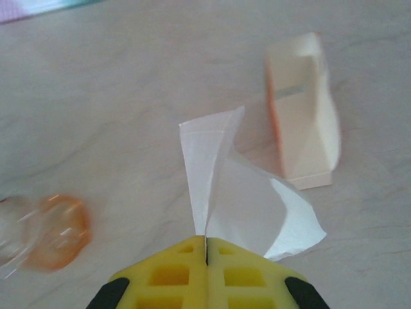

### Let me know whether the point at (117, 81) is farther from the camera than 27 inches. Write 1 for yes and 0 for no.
0

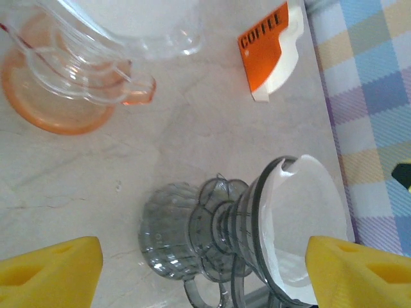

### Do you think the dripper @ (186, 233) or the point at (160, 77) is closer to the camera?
dripper @ (186, 233)

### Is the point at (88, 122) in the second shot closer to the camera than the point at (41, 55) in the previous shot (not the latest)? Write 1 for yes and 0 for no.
1

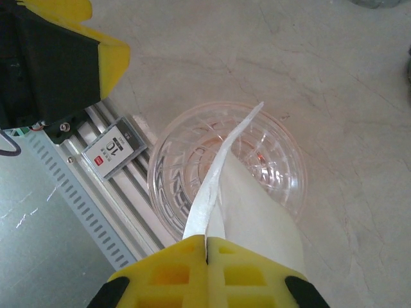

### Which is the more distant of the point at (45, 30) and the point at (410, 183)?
point at (410, 183)

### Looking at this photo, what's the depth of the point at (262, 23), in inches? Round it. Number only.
12

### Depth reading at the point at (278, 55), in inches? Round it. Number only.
12

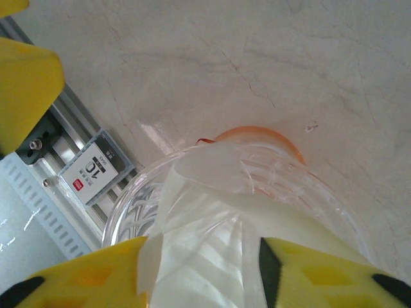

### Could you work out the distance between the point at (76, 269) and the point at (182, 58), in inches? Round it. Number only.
9

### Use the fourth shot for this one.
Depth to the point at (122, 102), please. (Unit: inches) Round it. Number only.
11

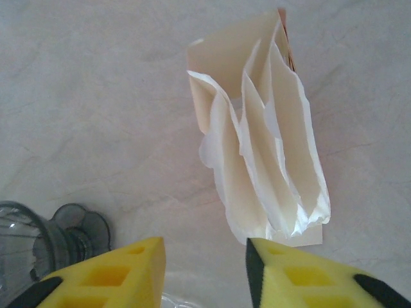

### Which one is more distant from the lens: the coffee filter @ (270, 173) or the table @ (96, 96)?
table

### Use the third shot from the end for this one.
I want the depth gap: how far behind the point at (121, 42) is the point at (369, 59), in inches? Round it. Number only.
5

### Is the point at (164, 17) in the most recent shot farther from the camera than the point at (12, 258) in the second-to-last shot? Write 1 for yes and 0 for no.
0

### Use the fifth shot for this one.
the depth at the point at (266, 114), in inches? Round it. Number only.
5

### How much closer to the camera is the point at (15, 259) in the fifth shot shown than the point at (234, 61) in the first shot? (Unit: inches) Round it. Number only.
6

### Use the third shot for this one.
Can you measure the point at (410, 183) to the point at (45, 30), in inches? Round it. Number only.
14

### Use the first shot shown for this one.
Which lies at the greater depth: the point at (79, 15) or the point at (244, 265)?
point at (79, 15)

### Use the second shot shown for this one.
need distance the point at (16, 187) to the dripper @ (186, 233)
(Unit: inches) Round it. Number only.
6

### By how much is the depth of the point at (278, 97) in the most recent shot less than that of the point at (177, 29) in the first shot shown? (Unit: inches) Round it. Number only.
12

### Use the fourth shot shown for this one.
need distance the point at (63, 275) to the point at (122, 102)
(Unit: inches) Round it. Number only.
9

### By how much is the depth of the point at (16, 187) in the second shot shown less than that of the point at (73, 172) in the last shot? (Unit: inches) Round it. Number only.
2

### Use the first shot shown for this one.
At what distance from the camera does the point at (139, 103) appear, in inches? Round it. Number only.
16

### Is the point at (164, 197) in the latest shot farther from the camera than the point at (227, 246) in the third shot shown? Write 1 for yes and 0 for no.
1

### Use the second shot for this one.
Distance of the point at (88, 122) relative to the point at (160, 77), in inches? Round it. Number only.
5

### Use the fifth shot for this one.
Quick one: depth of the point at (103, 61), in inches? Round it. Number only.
11

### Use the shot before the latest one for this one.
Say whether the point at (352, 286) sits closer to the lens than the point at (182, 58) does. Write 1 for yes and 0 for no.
1

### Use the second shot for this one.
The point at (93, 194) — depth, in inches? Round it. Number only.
10

